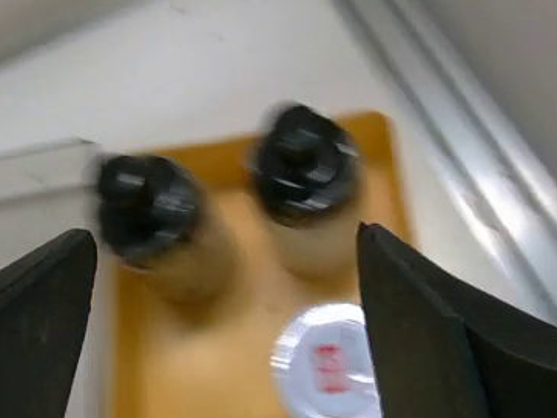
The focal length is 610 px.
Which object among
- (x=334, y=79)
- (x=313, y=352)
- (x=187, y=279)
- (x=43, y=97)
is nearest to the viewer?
(x=313, y=352)

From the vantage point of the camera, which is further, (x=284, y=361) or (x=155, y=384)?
(x=155, y=384)

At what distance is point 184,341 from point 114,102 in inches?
7.65

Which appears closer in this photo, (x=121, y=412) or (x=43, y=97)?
(x=121, y=412)

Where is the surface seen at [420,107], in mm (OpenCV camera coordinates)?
(105, -76, 453)

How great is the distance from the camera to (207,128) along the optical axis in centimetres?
44.4

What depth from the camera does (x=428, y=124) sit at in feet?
1.468

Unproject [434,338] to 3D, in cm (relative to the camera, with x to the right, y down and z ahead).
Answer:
(2.3, 1.9, 9.2)

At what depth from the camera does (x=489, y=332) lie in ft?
0.278

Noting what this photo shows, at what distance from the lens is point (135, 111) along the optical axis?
458mm

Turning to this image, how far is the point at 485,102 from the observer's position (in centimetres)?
44.7

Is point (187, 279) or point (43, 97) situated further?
point (43, 97)

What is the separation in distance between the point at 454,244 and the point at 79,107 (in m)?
0.295

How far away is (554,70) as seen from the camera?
1.280 ft

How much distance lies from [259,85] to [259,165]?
17.0cm

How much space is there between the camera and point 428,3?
1.613 feet

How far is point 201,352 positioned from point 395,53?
0.264 meters

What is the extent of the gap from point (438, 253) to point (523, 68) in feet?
0.470

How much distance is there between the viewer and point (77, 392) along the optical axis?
1.263 ft

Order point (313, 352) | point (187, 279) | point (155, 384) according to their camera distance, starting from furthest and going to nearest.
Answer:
point (155, 384) → point (187, 279) → point (313, 352)

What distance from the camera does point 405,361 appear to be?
4.26 inches

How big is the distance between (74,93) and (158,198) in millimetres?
223

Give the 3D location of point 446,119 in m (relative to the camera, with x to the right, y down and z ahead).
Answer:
(0.121, -0.065, 0.442)
